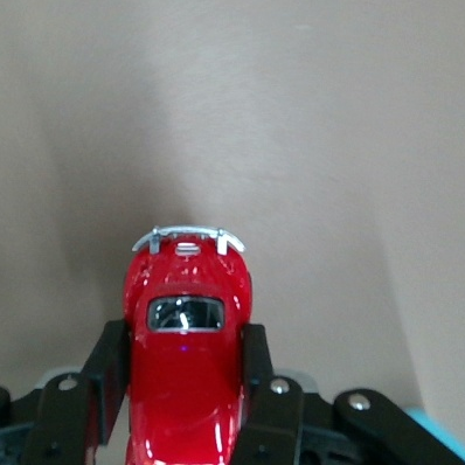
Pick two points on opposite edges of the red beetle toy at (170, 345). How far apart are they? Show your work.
True span ≈ 3.6 cm
Edge pixels: (131, 345), (242, 345)
Span in the image = 242 - 131 = 111 px
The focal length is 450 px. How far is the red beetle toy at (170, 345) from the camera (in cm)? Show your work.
Distance from the camera = focal length × true span / span in the image = 450 × 3.6 / 111 = 14.6 cm
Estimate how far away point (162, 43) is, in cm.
22.6
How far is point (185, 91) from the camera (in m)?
0.23
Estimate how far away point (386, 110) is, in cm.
24.3
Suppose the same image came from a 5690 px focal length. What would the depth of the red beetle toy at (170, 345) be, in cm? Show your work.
Distance from the camera = focal length × true span / span in the image = 5690 × 3.6 / 111 = 184.5 cm
